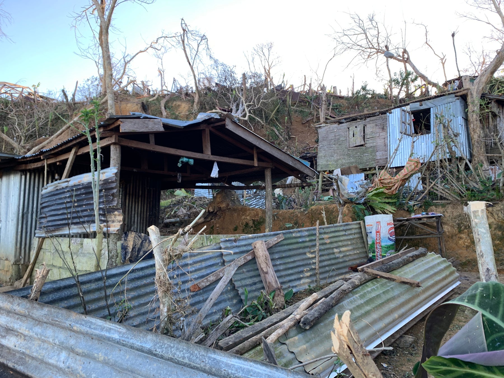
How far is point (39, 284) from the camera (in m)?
2.451
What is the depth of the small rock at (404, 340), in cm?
409.4
